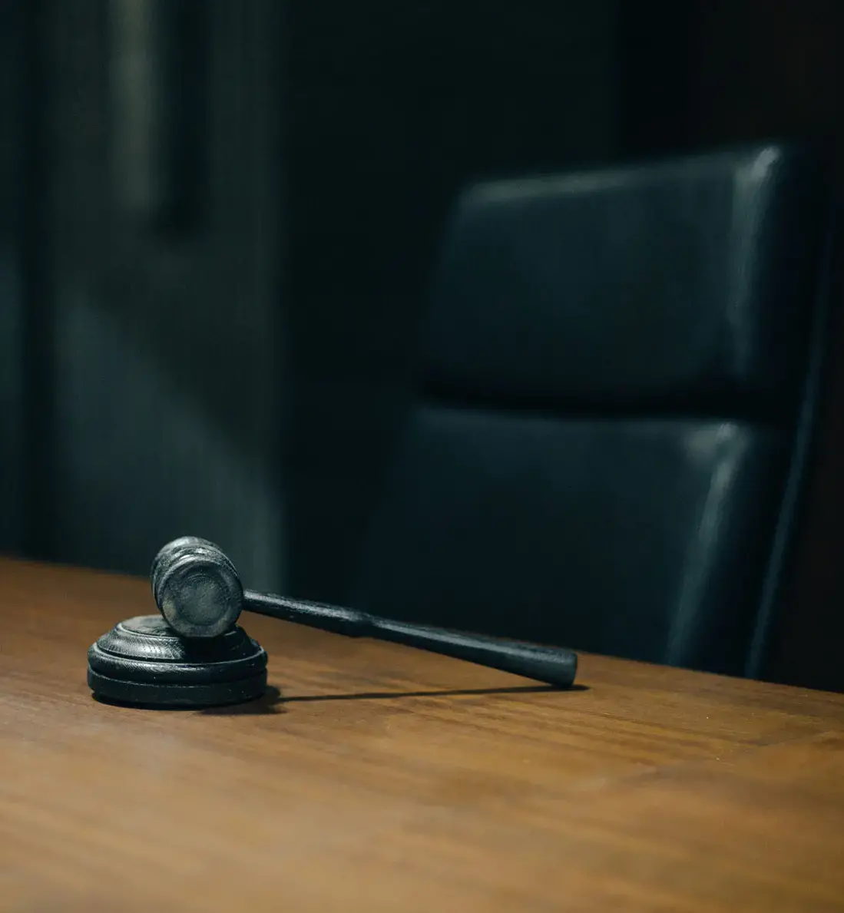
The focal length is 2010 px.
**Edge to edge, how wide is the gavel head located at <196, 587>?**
I'd say 55 millimetres.

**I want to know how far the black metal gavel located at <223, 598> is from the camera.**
Close to 1064 millimetres.

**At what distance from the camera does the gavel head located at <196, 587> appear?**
Roughly 1057 millimetres.

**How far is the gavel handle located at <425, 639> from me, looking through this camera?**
It's 1112 millimetres away.

